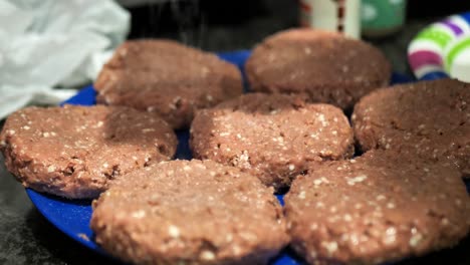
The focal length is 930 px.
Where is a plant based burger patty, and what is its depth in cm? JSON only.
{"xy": [272, 136], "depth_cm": 53.4}
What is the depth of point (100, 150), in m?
0.53
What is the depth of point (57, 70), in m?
0.68
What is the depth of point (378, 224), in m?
0.45
